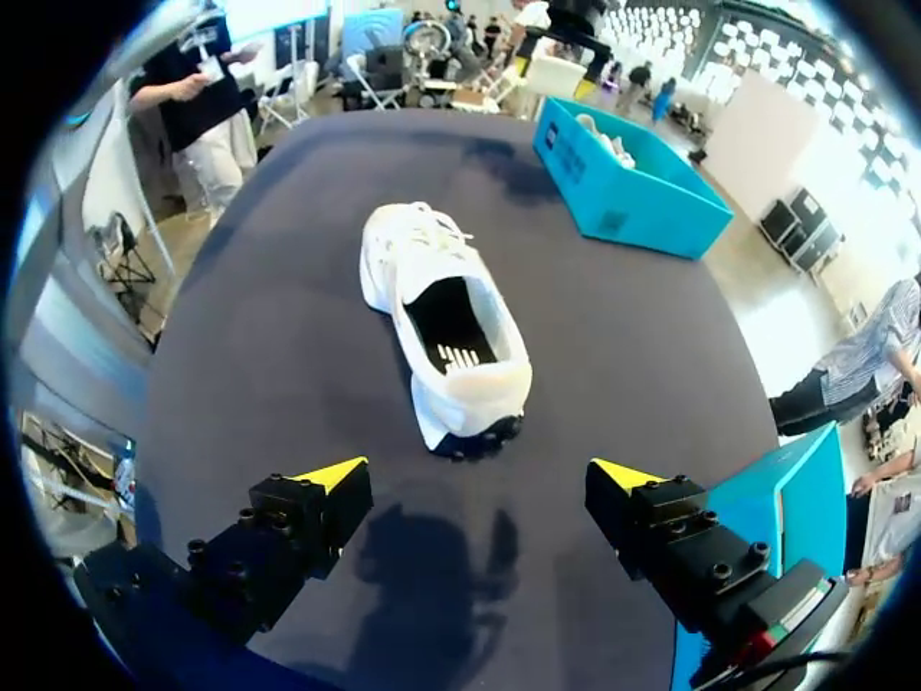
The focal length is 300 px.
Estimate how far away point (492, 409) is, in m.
0.188
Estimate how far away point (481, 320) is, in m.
0.261
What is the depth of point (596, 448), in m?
0.282
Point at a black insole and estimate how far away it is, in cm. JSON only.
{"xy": [442, 315], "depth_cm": 26.8}
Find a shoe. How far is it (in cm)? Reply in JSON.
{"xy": [423, 277], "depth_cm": 20.2}
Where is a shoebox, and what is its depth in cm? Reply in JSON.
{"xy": [656, 205], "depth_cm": 37.4}
